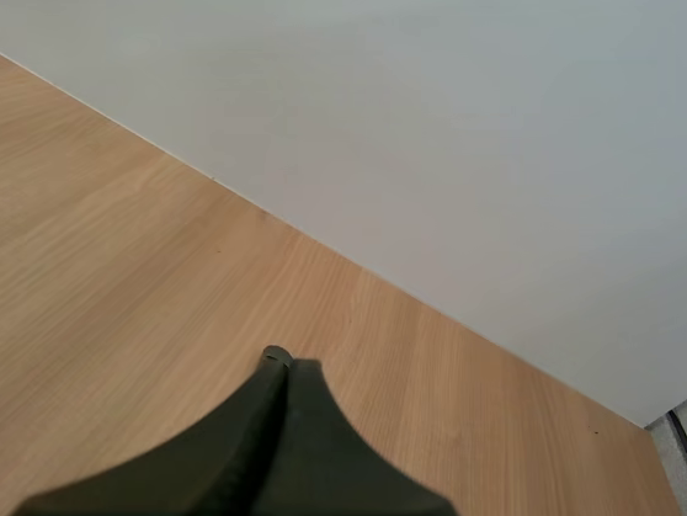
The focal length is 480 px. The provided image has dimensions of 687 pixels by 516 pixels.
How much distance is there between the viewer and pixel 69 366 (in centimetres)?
32.2

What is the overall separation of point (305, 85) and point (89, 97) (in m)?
0.262

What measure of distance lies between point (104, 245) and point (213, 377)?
0.154m

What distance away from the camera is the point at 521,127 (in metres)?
0.438

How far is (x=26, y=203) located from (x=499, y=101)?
0.424 m

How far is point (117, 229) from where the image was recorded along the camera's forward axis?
429 millimetres

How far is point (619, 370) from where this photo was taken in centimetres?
55.2

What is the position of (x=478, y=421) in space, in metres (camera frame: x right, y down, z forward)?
(0.132, 0.160, 0.467)

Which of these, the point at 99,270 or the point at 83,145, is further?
the point at 83,145

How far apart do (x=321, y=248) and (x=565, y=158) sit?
10.66 inches

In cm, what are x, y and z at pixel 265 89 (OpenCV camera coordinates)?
(-7.9, -17.1, 47.9)

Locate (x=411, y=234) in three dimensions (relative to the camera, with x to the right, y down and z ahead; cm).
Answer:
(7.5, -2.6, 52.6)

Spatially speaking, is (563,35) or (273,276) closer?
(563,35)

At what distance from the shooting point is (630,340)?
528 mm

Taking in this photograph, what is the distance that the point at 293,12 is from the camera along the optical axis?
1.421 ft

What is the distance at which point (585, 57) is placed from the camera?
0.396 m

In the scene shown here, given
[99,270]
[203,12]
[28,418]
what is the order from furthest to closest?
[203,12] > [99,270] > [28,418]

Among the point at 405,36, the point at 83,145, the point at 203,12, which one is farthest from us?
the point at 83,145

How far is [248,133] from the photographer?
0.510 m

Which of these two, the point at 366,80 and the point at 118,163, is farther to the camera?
the point at 118,163

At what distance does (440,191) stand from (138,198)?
0.303 metres

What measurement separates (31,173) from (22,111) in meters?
0.102

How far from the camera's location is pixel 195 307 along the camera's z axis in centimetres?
40.8
